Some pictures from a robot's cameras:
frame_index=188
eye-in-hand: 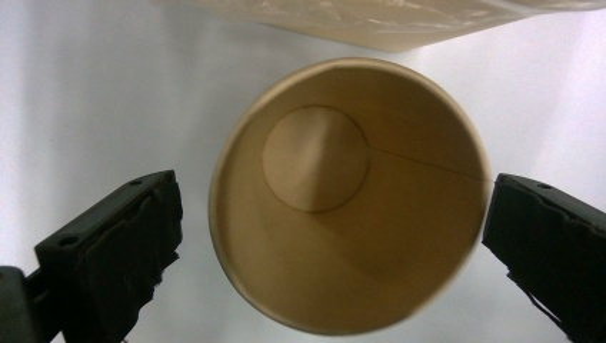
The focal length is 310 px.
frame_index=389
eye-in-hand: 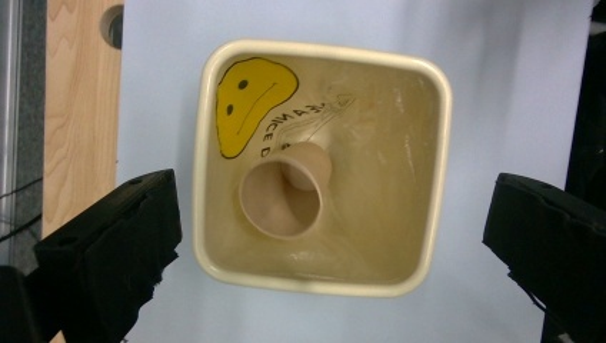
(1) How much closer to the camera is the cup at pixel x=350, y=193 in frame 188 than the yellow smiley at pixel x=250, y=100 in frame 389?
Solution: 8.2 cm
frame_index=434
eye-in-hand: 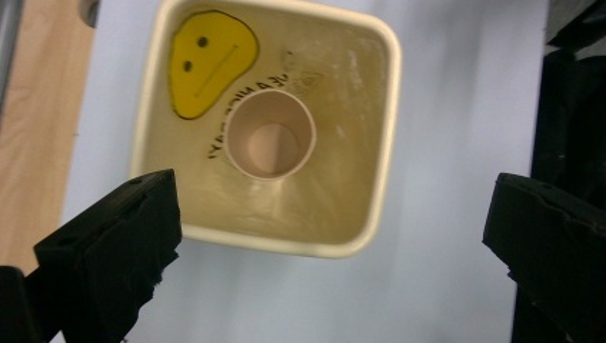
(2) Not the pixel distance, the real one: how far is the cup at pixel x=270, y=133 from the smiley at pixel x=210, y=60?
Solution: about 10.2 cm
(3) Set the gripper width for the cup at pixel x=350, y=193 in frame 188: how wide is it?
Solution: about 7.2 cm
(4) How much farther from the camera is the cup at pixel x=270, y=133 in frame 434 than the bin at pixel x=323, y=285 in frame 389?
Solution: 11.8 cm
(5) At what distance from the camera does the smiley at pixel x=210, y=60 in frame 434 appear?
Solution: about 23.6 cm
